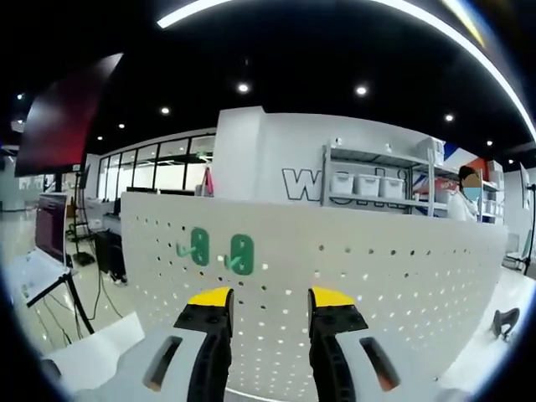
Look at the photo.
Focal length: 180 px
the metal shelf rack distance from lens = 1879 mm
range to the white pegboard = 160 mm
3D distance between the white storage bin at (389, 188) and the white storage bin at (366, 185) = 307 mm
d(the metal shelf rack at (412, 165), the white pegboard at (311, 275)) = 2707 mm
